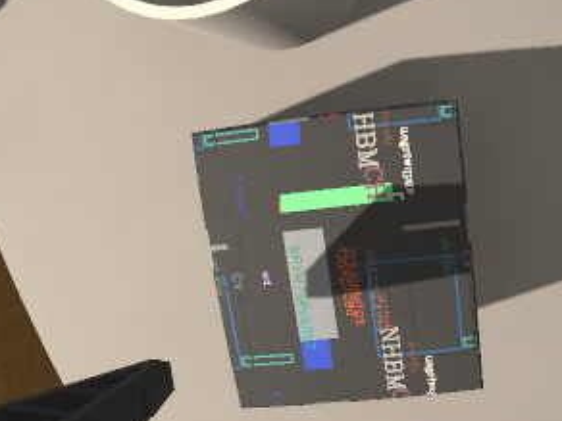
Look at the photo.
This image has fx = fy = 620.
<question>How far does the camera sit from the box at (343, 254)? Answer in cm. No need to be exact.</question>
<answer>17 centimeters.</answer>
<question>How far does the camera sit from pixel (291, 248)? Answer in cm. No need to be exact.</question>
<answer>17 centimeters.</answer>
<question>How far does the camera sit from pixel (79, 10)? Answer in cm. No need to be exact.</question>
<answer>25 centimeters.</answer>
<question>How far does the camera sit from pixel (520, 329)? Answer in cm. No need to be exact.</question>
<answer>23 centimeters.</answer>
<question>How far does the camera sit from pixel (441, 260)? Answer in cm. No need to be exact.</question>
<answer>17 centimeters.</answer>
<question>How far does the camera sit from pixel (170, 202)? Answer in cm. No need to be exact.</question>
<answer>25 centimeters.</answer>
